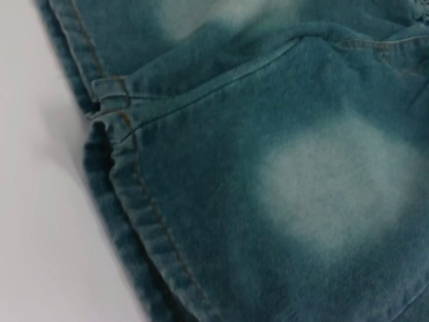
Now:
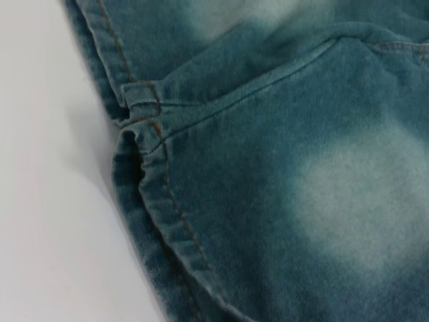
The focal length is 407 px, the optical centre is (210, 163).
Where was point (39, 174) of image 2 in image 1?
[15, 164]
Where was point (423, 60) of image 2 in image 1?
[384, 56]
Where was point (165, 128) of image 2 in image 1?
[135, 120]
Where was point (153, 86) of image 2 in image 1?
[122, 80]
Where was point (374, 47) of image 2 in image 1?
[336, 45]
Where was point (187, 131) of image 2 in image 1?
[156, 122]
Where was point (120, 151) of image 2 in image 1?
[90, 140]
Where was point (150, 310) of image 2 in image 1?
[122, 285]
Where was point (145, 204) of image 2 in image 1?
[115, 190]
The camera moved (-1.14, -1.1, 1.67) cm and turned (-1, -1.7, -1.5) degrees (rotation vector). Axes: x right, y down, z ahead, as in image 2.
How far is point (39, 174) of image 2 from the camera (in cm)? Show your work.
In image 1: (15, 164)
Lens distortion: small
Corrected for the turn = (15, 164) rotated by (1, 1.7, 1.5) degrees = (30, 152)
Shift in y = 152 - 174 = -22 px
Pixels from centre = 152 - 163 = -11 px
Depth = (focal length × move down - pixels from centre × move ahead) / shift = (407 × (-1.1) - (-11) × 1.67) / (-22) = (-447.7 - (-18.37)) / (-22) = -429.33 / (-22) = 19.5 cm
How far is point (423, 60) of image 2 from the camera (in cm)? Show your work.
In image 1: (384, 56)
Lens distortion: small
Corrected for the turn = (384, 56) rotated by (1, 1.7, 1.5) degrees = (402, 52)
Shift in x = 402 - 423 = -21 px
Pixels from centre = 402 - 210 = 192 px
Depth = (focal length × move right - pixels from centre × move ahead) / shift = (407 × (-1.14) - 192 × 1.67) / (-21) = (-463.98 - 320.64) / (-21) = -784.62 / (-21) = 37.4 cm
